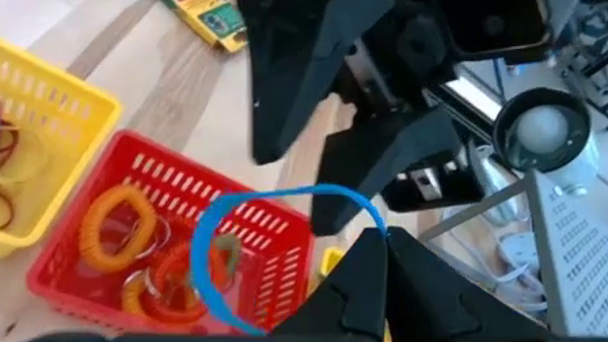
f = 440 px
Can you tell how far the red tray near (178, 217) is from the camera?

about 331 millimetres

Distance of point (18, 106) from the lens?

about 301 millimetres

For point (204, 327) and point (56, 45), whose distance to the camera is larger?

point (56, 45)

